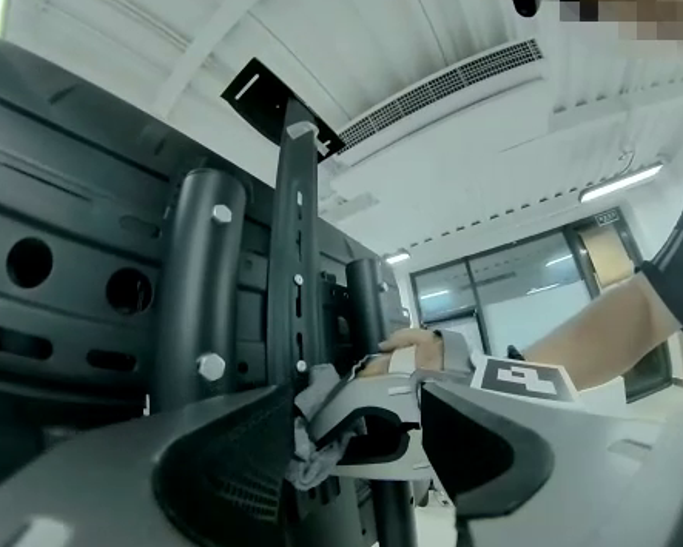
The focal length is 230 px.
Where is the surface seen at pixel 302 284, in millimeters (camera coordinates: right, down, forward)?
(-43, 12, 256)

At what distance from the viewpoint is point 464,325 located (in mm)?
3282

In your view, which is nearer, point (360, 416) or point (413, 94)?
point (360, 416)

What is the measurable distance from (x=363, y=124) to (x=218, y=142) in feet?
3.586

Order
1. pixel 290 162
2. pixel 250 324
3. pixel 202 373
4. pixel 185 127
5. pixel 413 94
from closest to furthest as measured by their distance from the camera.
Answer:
pixel 202 373 → pixel 250 324 → pixel 290 162 → pixel 413 94 → pixel 185 127

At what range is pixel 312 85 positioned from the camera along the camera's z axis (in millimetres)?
1235

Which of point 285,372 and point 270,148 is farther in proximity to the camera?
point 270,148

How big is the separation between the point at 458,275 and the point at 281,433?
13.256 feet

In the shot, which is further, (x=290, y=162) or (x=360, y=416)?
(x=290, y=162)

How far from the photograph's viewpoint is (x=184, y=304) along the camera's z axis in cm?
11.5

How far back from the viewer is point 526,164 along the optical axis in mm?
1923

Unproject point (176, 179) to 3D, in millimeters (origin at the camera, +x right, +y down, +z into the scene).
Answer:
(-211, -119, 255)

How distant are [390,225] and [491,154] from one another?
64.57 inches

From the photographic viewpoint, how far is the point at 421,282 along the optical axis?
3.953m

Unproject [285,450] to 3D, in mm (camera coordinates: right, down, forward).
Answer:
(-24, 73, 82)

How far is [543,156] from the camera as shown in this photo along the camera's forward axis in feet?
5.885

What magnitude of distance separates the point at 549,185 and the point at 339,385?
3.576 meters

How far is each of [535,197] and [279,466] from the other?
12.386ft

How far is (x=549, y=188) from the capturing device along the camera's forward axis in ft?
7.500

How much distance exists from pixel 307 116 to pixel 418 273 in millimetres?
3960

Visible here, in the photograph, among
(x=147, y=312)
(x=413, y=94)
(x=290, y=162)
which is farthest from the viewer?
(x=413, y=94)

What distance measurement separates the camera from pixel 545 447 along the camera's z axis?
3.3 cm

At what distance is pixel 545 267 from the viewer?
2817mm
